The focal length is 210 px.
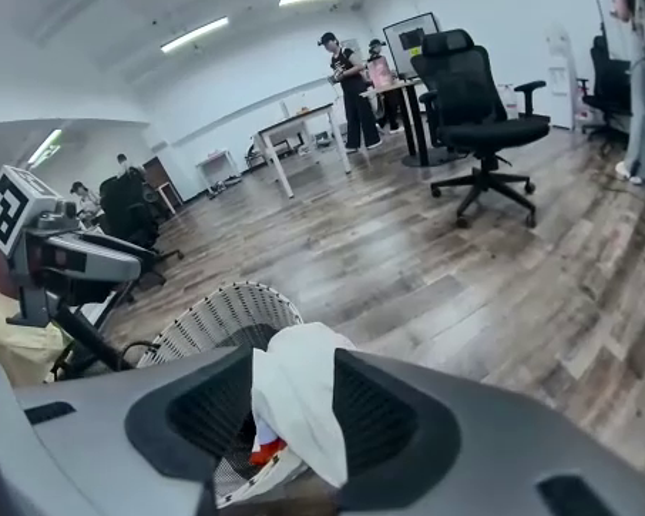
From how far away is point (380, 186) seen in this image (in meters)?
1.73

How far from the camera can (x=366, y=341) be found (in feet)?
2.38

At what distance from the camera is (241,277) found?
1276mm

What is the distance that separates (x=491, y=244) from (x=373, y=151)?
89.28 inches

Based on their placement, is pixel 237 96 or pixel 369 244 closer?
pixel 369 244

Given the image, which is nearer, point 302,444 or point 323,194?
point 302,444

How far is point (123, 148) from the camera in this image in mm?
3356

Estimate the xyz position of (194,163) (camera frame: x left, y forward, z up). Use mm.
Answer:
(2989, 4250, 2253)

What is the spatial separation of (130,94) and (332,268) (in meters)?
5.32

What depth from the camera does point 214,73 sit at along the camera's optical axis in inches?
130.96

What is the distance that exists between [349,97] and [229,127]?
3.06 metres

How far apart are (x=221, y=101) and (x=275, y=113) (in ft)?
4.13

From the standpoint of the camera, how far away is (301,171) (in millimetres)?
3002

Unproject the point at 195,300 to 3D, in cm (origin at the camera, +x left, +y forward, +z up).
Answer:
(80.3, 121.9, -27.9)

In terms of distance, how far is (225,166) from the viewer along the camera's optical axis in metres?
4.46

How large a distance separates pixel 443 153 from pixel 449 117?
93.3 centimetres

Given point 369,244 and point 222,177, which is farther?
point 222,177

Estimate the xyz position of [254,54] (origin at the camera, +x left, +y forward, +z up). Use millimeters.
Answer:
(1331, 3378, 4392)

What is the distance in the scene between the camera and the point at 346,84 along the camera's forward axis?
2369 mm

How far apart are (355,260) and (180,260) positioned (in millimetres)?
1730

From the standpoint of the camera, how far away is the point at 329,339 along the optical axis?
0.790 ft

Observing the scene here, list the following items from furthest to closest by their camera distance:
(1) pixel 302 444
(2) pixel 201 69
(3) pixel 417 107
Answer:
(2) pixel 201 69, (3) pixel 417 107, (1) pixel 302 444

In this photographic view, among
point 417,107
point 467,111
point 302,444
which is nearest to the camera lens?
point 302,444
